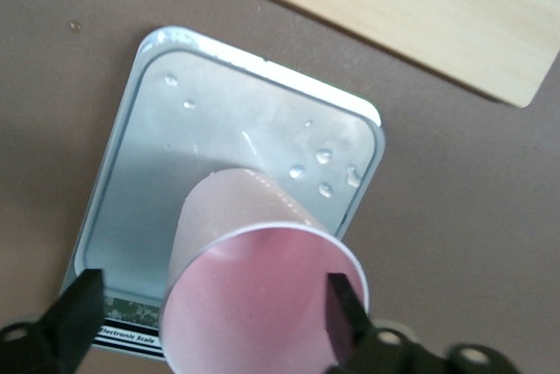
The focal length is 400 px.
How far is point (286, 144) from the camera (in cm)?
21.0
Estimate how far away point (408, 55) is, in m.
0.246
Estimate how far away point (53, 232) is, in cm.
24.9
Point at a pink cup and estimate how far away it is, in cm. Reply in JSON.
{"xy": [258, 308], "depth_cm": 19.3}
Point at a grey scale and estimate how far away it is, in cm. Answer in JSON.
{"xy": [206, 141], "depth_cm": 20.3}
